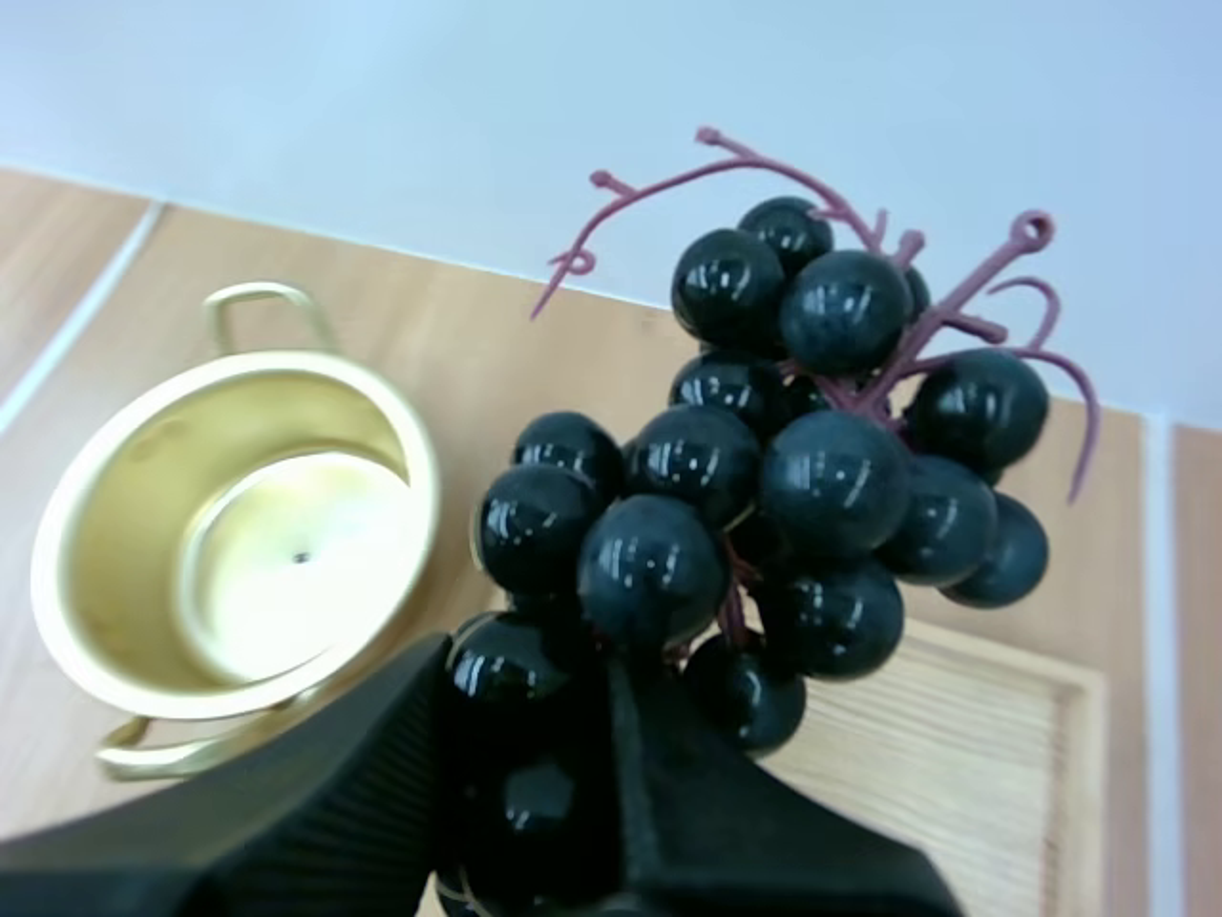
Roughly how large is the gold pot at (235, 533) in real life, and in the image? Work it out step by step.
Actual size ≈ 16.3 cm
Opposite edges: (99, 698), (371, 373)
Apparent size = √((371 - 99)² + (698 - 373)²) = 424 px
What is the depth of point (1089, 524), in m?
0.361
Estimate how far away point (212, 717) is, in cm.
26.2
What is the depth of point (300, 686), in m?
0.273
